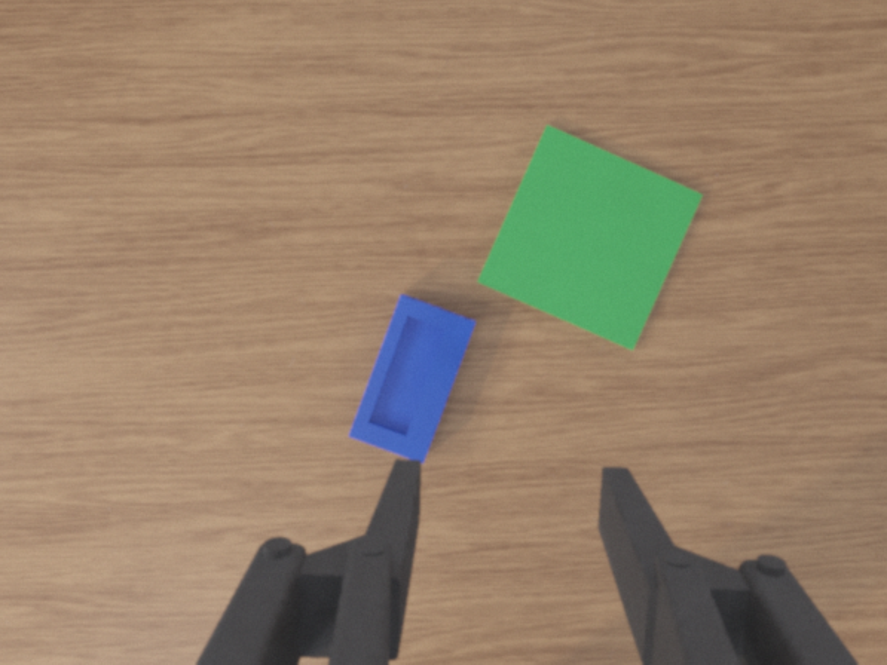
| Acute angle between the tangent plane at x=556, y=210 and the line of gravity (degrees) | 90 |
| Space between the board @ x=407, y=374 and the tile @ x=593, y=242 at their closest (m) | 0.02 |
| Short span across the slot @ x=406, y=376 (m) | 0.02 |
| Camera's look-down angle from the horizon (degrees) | 86 |
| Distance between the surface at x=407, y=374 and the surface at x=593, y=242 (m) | 0.12 |
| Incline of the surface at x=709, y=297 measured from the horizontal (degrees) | 0 |
